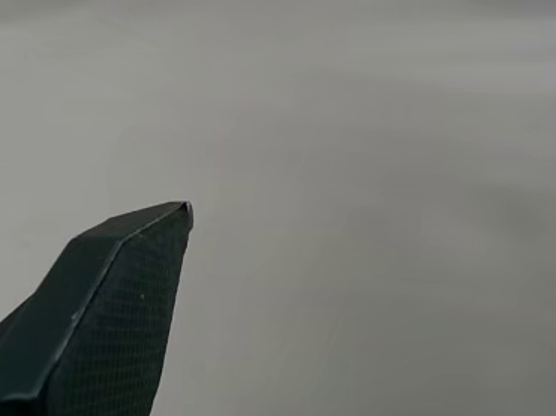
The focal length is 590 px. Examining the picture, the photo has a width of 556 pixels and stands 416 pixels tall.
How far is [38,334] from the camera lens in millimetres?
65

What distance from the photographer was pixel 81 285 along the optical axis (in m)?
0.071

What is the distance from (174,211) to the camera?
0.316 feet

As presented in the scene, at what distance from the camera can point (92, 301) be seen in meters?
0.069

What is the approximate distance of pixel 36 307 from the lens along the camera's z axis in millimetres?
69

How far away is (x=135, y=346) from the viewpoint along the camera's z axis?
78 mm
